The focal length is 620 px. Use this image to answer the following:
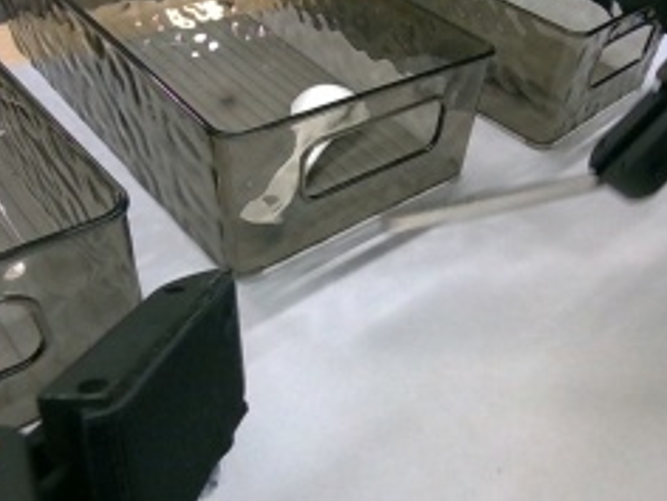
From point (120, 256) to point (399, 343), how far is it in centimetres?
11.5

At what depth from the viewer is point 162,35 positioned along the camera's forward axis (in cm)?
43.6

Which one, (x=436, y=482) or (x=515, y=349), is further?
(x=515, y=349)

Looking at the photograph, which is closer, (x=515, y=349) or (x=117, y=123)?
(x=515, y=349)

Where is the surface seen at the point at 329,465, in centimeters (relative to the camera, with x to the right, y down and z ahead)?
(-0.1, 7.6, 21.8)

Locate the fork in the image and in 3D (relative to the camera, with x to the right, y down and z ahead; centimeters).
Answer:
(490, 202), at (6.8, -2.1, 25.9)

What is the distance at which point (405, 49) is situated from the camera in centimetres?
34.5

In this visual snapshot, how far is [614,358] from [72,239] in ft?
0.71

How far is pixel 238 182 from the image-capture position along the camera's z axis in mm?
239

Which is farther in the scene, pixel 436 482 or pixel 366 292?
pixel 366 292

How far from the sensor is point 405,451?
22.3cm

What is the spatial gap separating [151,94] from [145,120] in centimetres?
2.0

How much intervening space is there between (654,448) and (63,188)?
0.25 meters

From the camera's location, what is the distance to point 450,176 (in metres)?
0.34

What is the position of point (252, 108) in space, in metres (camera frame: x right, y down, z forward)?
(-0.046, -0.084, 0.377)

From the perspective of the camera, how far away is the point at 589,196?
0.34 m

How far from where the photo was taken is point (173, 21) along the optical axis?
1.468 ft

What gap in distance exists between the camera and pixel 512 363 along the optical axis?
0.25 metres
